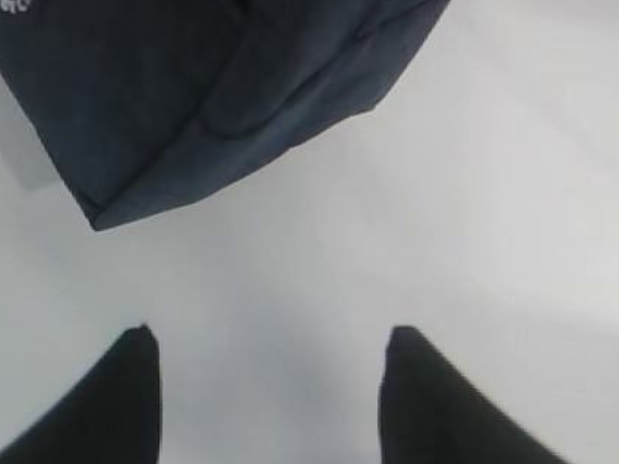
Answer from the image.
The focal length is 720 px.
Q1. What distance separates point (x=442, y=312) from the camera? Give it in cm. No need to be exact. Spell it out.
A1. Twenty-five centimetres

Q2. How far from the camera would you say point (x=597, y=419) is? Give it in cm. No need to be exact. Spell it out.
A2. Twenty-seven centimetres

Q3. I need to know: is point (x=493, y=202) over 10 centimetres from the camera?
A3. Yes

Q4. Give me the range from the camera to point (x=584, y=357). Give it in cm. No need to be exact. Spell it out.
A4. Twenty-seven centimetres

